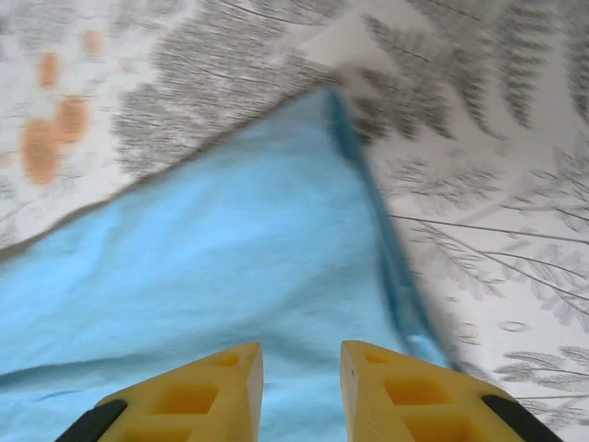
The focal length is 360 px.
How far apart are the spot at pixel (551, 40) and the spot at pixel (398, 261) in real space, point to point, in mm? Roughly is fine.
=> 96
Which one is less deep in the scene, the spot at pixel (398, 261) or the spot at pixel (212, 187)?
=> spot at pixel (398, 261)
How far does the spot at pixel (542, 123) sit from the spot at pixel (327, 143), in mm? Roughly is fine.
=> 81
